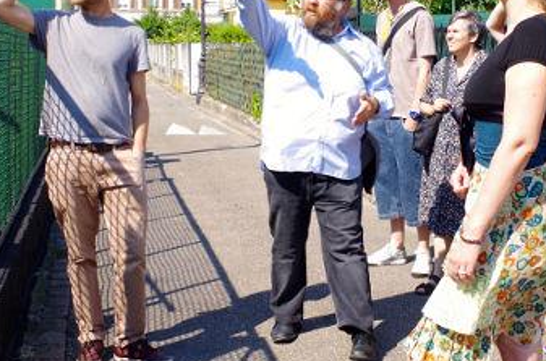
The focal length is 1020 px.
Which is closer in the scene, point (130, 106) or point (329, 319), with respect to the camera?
point (130, 106)

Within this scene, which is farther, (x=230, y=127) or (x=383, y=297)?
(x=230, y=127)

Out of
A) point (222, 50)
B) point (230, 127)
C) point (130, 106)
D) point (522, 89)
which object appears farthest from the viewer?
point (222, 50)

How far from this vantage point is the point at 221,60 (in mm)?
24988

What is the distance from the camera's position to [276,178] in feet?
18.0

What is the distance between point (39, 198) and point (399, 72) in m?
3.09

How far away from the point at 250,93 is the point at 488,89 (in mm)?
17072

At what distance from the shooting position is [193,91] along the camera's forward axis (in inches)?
1325

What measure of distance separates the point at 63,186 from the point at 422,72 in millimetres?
2620

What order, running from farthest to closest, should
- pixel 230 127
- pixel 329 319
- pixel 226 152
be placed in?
pixel 230 127 → pixel 226 152 → pixel 329 319

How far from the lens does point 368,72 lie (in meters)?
5.39

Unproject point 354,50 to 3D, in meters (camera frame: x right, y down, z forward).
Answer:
(0.43, -0.68, 5.37)

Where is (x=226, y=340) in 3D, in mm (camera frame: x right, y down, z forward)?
(-256, 885, 5753)

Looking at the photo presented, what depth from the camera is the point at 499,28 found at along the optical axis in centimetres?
428

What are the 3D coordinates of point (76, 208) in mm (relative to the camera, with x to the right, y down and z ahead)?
(-965, 133, 5136)

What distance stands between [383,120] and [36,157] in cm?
436

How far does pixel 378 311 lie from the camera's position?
6273 mm

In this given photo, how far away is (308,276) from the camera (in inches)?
290

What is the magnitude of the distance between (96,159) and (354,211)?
1354mm

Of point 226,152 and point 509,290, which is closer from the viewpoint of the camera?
point 509,290

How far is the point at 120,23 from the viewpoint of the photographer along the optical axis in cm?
510

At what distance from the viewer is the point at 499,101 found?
3.28m

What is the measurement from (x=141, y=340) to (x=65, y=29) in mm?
1632
